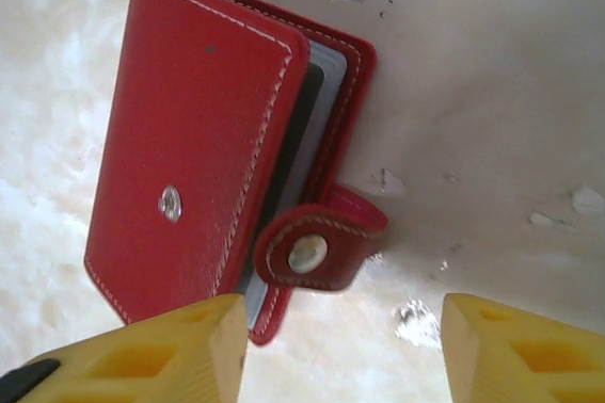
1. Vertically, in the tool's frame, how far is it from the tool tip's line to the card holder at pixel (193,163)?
up: 26 millimetres
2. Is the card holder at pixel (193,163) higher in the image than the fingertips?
yes
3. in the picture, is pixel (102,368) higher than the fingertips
no
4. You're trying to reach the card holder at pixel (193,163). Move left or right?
left
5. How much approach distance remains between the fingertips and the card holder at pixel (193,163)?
about 23 millimetres
